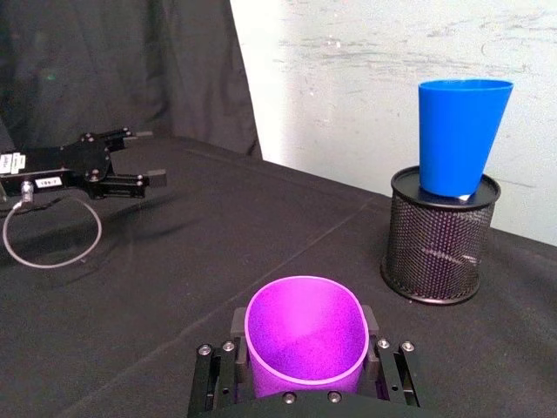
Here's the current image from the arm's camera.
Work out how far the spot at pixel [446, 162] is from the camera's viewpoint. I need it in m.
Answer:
0.256 m
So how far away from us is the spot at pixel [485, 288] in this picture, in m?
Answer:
0.308 m
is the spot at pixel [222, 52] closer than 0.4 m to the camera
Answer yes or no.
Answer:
No
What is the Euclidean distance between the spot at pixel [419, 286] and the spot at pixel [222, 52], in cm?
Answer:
76.7 cm
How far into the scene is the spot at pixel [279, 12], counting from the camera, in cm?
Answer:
85.8 cm
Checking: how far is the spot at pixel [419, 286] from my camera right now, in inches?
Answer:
11.7 in
